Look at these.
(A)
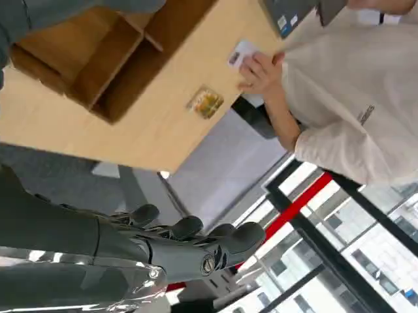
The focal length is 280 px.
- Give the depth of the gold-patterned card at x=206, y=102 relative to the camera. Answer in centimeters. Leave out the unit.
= 60.6
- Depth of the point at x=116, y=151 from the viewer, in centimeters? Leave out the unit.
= 54.1
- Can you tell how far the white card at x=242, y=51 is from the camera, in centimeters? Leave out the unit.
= 56.6
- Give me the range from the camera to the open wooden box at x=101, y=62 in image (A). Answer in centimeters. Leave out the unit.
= 29.6
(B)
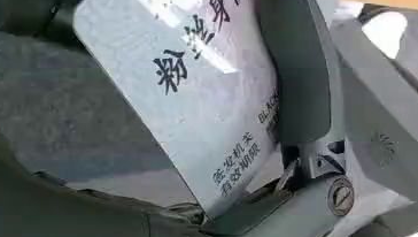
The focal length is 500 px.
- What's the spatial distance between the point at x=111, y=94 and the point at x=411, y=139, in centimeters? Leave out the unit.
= 82.2
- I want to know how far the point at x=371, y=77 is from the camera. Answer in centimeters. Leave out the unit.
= 134.8
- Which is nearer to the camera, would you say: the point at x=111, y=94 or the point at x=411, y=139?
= point at x=411, y=139
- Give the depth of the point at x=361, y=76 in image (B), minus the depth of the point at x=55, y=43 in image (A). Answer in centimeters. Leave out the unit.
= 104.7
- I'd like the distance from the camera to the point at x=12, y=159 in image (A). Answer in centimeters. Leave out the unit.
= 123.4
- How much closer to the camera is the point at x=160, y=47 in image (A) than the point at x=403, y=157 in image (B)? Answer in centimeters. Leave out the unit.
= 92.8
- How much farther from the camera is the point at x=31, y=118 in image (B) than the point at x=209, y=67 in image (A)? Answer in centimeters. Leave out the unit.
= 82.6
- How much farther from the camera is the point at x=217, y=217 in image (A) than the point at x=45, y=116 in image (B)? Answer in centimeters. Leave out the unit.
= 215.1
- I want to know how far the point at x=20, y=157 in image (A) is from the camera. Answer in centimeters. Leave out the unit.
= 125.5
